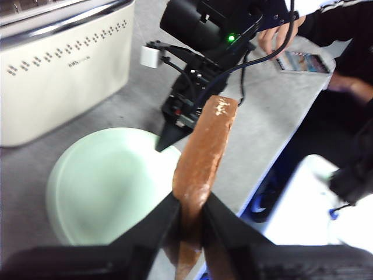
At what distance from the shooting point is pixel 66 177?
14.17 inches

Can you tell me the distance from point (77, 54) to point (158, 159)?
18.3cm

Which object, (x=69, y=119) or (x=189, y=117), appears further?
(x=69, y=119)

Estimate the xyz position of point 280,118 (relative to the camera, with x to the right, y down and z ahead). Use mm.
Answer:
(192, -47, 566)

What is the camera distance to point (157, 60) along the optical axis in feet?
1.146

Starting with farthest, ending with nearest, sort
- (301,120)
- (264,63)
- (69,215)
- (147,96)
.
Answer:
(264,63) → (301,120) → (147,96) → (69,215)

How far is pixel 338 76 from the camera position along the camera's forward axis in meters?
0.845

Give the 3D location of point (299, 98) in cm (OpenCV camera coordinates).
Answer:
(25.5, -9.9, 62.3)

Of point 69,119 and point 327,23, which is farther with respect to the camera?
point 327,23

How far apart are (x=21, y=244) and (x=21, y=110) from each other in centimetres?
16.0

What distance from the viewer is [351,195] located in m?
0.451

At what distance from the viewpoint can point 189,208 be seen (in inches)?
4.12

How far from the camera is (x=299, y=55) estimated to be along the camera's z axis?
2.396 ft

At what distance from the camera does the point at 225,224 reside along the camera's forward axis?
0.090 m

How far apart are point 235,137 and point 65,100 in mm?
295

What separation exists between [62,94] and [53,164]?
10.2 cm

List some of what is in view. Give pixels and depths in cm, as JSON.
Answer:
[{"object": "phone", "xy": [303, 58], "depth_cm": 72.8}]

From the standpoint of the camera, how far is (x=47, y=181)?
0.363 meters
